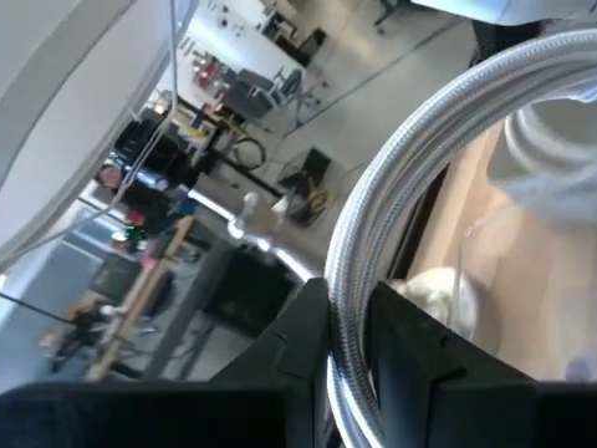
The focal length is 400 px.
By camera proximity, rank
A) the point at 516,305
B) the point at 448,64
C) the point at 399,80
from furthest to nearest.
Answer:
the point at 399,80 → the point at 448,64 → the point at 516,305

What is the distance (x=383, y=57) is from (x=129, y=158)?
4.324 meters

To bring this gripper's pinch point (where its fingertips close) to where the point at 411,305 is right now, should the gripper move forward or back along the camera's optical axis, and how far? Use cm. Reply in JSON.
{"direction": "back", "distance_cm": 2.1}

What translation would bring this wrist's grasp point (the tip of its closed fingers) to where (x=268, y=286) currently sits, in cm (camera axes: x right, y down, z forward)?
(-22.9, 43.0, 278.3)

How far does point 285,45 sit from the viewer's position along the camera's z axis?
4909 millimetres

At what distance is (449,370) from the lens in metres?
0.061

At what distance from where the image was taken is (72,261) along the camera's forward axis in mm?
3670

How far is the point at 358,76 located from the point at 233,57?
1.449 metres

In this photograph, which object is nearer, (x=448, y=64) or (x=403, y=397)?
(x=403, y=397)

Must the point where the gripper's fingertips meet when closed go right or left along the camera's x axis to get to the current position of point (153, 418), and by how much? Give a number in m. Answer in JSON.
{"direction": "left", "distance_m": 0.027}

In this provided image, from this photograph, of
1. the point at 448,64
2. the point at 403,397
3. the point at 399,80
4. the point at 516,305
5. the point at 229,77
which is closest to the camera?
the point at 403,397

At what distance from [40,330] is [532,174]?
423.7 cm

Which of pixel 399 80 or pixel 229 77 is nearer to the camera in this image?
pixel 399 80

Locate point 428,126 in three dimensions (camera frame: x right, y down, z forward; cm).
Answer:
(3.2, -2.4, 9.8)

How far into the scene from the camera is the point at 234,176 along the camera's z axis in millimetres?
3935

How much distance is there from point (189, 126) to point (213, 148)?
0.944ft

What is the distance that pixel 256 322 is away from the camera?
2.820 meters

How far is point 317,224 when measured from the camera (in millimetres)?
3246

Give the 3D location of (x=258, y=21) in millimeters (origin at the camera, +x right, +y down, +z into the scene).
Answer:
(-464, -2335, 4673)

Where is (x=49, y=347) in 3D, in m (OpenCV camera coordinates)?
(-2.116, 1.052, 3.445)

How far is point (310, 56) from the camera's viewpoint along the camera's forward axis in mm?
5048

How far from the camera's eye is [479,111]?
10.0 centimetres

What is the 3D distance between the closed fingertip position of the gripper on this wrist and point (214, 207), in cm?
22.7

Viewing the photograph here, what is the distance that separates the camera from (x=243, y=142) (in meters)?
3.894

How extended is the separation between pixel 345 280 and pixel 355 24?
572.3 centimetres

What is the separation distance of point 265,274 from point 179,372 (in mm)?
1059
